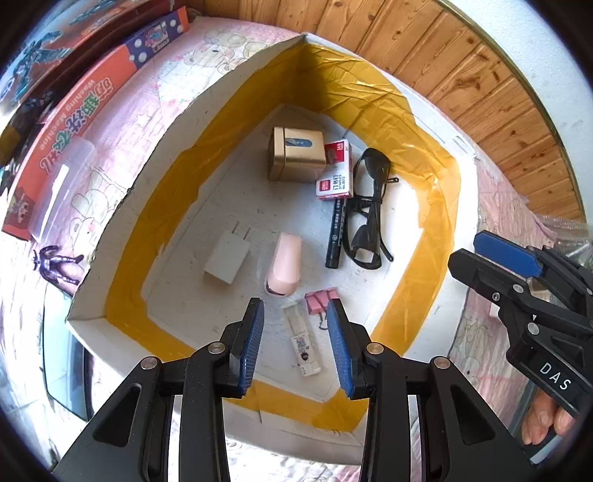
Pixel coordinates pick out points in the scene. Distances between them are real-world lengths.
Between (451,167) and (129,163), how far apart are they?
1.249 ft

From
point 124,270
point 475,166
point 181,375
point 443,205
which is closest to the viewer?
point 181,375

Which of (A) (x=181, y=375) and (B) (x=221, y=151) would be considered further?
(B) (x=221, y=151)

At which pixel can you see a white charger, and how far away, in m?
(228, 256), 0.199 m

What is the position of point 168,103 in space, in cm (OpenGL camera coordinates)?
(-17.0, 19.2, -23.3)

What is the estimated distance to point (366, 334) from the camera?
84mm

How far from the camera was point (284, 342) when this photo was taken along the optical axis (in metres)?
0.214

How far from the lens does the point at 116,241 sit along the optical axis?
0.106m

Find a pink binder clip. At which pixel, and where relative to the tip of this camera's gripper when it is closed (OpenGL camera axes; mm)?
(321, 299), offset (28, -20, -95)

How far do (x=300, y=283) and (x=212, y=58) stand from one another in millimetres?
369

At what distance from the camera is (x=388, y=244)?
0.855 feet

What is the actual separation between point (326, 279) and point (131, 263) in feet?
0.605

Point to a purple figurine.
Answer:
(56, 265)

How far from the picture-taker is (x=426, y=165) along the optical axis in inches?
9.34

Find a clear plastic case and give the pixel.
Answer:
(59,185)

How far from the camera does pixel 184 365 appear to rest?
0.229 feet

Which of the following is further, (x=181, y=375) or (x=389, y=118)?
(x=389, y=118)

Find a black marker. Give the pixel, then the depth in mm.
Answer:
(337,234), 234 mm

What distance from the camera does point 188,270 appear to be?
0.206 metres

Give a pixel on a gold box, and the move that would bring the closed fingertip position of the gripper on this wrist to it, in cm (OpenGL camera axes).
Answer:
(297, 156), offset (0.4, 11.8, -7.3)

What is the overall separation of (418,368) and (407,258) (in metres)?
0.189

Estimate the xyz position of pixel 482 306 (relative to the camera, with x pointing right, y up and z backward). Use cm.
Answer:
(33.5, -11.0, -29.0)

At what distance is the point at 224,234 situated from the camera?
20.1 cm
